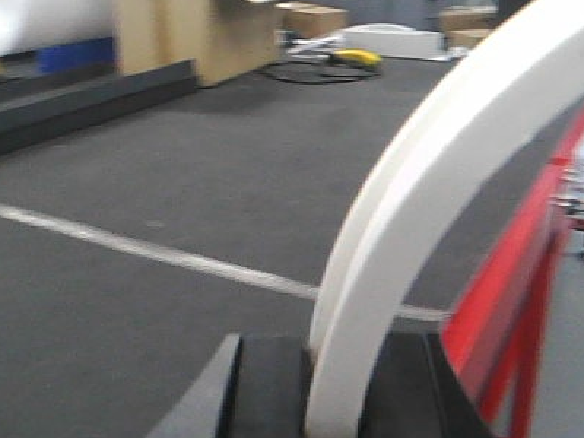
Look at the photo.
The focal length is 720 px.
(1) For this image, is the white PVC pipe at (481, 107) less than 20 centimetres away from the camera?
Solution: yes
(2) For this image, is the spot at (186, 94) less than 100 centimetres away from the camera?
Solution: no
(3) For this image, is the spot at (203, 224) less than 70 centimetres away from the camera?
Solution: no
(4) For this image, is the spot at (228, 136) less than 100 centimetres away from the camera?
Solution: no
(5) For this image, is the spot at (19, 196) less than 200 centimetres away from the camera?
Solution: yes
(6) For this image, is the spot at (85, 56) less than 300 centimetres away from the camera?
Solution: yes
